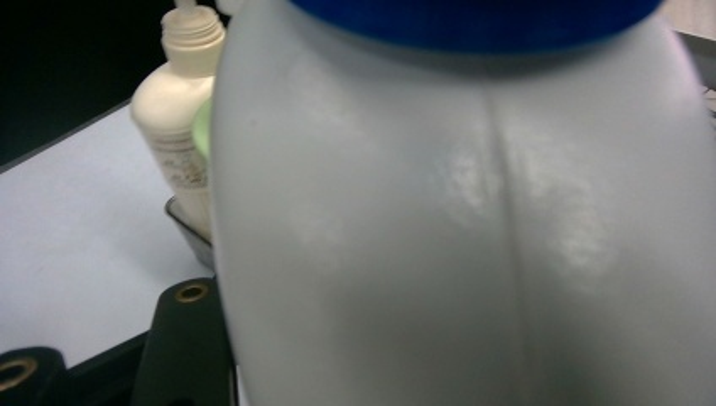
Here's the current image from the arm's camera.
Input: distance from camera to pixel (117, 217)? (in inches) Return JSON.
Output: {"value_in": 14.8}
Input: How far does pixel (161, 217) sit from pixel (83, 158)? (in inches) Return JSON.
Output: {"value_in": 5.8}
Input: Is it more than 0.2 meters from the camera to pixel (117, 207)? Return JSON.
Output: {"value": true}
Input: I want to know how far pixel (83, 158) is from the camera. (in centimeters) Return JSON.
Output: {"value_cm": 42.8}
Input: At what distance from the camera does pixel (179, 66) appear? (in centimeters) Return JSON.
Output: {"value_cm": 21.0}
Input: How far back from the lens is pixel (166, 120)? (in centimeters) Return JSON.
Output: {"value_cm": 21.0}
